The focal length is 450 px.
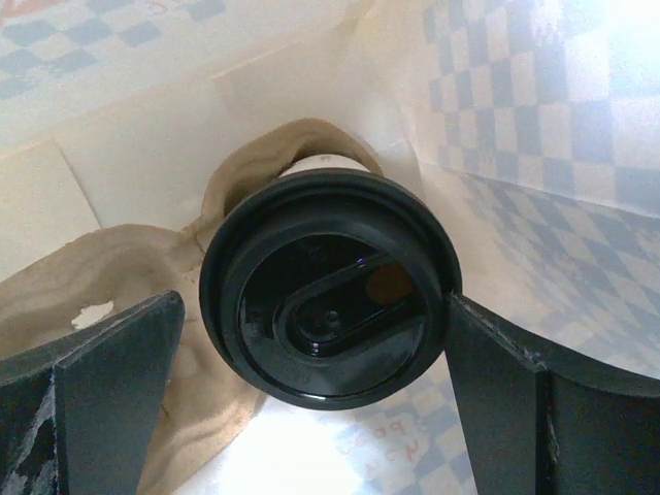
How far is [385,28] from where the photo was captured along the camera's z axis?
26.4 cm

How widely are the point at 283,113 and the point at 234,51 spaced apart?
4.5 centimetres

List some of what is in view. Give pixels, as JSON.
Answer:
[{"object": "pulp cup carrier", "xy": [131, 278]}]

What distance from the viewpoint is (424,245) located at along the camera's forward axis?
0.14 m

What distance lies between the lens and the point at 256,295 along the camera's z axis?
0.14 m

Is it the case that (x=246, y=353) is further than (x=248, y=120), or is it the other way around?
(x=248, y=120)

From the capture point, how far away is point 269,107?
0.27 meters

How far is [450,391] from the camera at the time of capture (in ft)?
0.74

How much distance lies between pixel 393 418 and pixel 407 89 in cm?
18.8

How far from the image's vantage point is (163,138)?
0.27m

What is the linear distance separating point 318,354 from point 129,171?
7.22 inches

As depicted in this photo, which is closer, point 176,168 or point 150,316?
point 150,316

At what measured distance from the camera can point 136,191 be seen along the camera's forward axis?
266 mm

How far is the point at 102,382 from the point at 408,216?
9.4 cm

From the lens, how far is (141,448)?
118 mm

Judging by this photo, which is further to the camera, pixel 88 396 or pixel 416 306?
pixel 416 306

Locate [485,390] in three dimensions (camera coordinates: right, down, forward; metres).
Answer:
(0.038, 0.035, 0.109)

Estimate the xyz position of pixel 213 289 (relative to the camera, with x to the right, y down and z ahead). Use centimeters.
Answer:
(-3.7, 1.3, 14.1)
